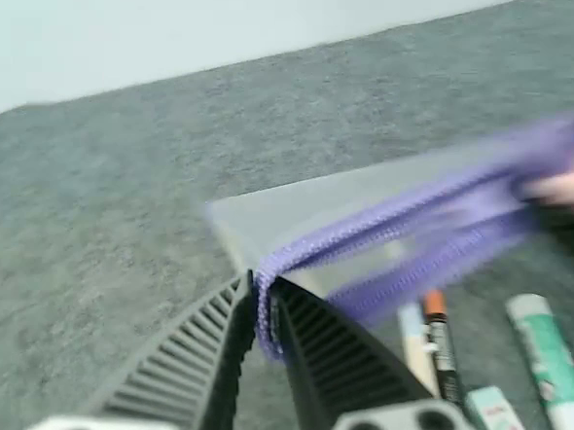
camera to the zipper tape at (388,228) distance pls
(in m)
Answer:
0.129
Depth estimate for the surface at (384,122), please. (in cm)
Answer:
39.5
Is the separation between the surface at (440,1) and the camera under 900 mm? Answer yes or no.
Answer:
yes
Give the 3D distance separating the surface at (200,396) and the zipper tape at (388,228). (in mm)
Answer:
74
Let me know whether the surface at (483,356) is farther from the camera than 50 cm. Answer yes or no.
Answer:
no
